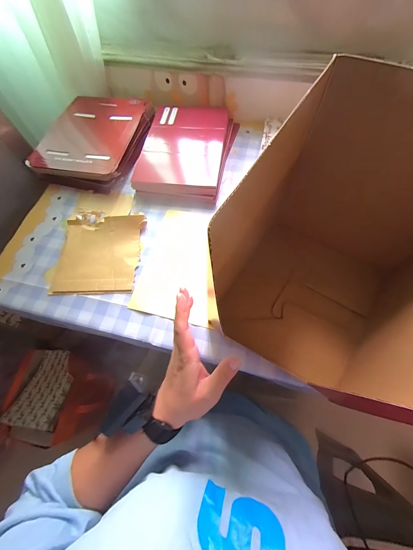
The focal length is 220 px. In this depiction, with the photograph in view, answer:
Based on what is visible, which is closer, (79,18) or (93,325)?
(93,325)

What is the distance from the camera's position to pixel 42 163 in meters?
0.542

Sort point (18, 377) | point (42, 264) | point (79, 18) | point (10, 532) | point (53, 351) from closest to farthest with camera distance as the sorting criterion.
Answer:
1. point (10, 532)
2. point (42, 264)
3. point (79, 18)
4. point (18, 377)
5. point (53, 351)

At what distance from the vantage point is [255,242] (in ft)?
1.241

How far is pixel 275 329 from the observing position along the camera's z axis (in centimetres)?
32.6

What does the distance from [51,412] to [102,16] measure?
1.095 metres

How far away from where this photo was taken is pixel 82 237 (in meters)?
0.421

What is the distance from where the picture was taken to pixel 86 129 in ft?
2.021

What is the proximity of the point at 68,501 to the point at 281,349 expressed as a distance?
0.307 meters

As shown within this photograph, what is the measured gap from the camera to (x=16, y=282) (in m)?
0.385

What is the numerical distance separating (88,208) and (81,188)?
5.4 centimetres

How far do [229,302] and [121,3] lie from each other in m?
0.695

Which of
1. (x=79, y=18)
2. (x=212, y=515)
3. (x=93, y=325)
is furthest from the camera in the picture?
(x=79, y=18)

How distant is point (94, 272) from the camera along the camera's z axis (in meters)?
0.385

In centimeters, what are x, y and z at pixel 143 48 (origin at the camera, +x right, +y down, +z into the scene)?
(-16.1, -58.5, 55.9)

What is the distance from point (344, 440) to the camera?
879mm

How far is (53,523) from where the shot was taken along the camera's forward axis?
22.0 centimetres

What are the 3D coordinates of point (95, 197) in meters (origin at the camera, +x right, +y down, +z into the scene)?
(-0.244, -0.169, 0.476)

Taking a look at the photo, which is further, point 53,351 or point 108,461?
point 53,351

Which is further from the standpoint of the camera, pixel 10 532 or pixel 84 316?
pixel 84 316

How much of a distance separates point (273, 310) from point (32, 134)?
1.010 m

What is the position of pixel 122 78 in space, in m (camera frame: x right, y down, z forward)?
(-0.209, -0.489, 0.540)

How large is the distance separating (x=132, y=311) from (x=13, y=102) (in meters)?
0.843
